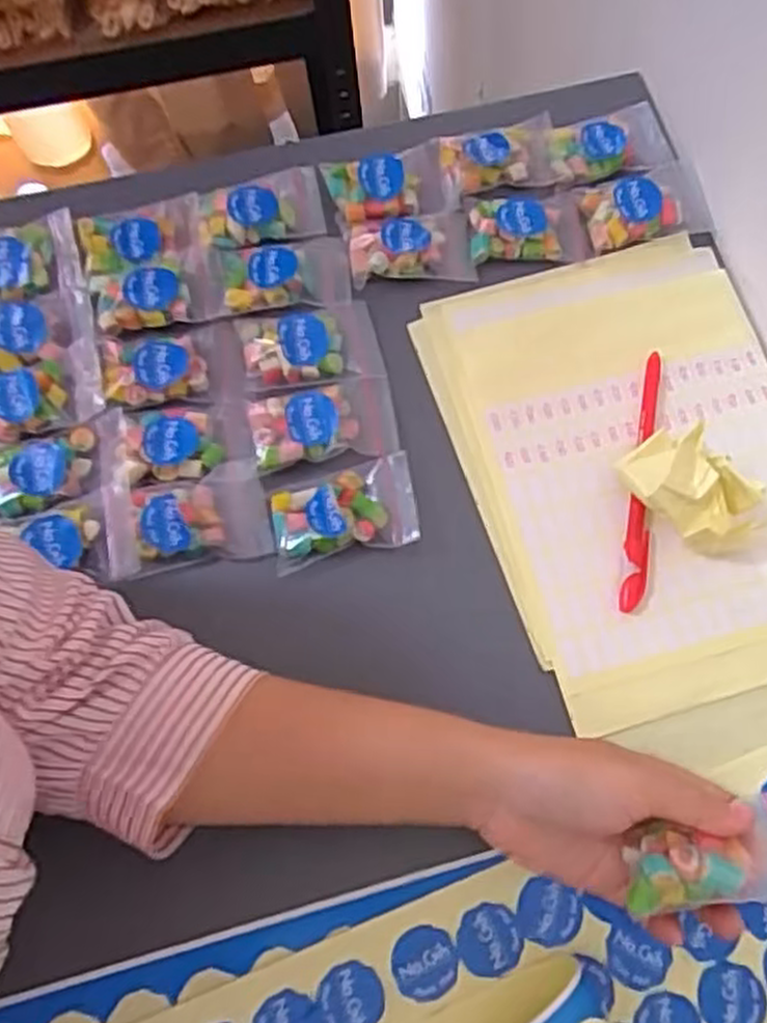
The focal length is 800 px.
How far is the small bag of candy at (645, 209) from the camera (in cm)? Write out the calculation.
Endpoints: (582, 228), (695, 196)
Actual size ~ 6.9 cm
Apparent size = sqrt((695 - 582)**2 + (228 - 196)**2) = 117 px
Depth = focal length * actual size / apparent size = 800 * 6.9 / 117 = 47.2 cm
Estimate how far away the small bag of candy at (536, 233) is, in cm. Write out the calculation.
Endpoints: (466, 230), (583, 229)
Actual size ~ 6.8 cm
Apparent size = sqrt((583 - 466)**2 + (230 - 229)**2) = 117 px
Depth = focal length * actual size / apparent size = 800 * 6.8 / 117 = 46.5 cm
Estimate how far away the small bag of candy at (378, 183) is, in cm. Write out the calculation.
Endpoints: (329, 197), (443, 174)
Actual size ~ 7.0 cm
Apparent size = sqrt((443 - 329)**2 + (197 - 174)**2) = 116 px
Depth = focal length * actual size / apparent size = 800 * 7.0 / 116 = 48.3 cm
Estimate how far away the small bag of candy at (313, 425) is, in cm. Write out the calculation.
Endpoints: (250, 438), (393, 412)
Actual size ~ 7.7 cm
Apparent size = sqrt((393 - 250)**2 + (438 - 412)**2) = 145 px
Depth = focal length * actual size / apparent size = 800 * 7.7 / 145 = 42.5 cm
